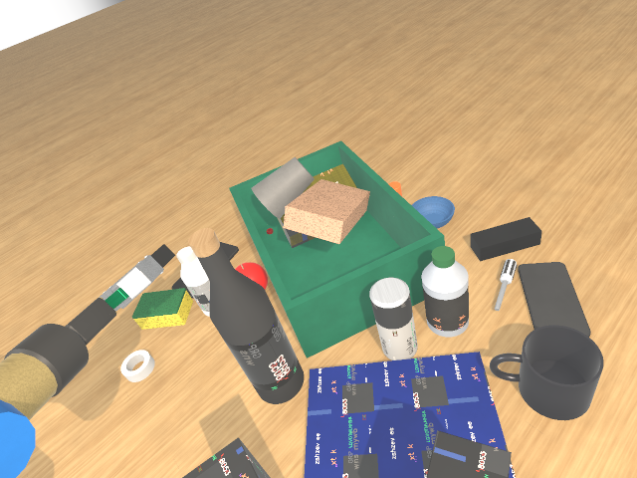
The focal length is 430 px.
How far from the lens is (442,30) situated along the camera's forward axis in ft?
5.325

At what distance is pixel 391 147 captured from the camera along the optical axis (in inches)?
43.08

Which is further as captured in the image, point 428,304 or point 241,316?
point 428,304

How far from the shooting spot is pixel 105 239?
1091 millimetres

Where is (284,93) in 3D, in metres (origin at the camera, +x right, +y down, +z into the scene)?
(-0.121, -0.514, 1.531)

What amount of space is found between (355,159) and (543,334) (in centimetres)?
46.9

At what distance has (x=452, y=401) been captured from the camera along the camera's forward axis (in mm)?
567

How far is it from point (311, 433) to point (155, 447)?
23.9 centimetres

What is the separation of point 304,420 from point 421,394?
6.61 inches

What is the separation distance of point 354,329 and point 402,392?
5.22 inches

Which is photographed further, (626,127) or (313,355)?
(626,127)

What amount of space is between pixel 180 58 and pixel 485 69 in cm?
155.1

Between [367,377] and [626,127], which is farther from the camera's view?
[626,127]

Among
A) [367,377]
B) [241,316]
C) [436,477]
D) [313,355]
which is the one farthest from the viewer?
[313,355]

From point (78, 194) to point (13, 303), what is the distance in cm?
43.7

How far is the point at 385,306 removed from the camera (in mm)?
562

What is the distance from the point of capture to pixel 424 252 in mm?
652

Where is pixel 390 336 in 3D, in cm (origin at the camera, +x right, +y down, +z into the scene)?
(10.0, 13.4, 60.2)

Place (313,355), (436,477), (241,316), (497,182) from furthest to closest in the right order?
(497,182) > (313,355) > (241,316) > (436,477)

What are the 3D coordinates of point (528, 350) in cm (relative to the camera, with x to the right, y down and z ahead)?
(26.9, 14.3, 55.8)

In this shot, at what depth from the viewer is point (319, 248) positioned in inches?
34.27

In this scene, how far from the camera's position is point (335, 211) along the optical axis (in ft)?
2.337

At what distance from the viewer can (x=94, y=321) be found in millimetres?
465
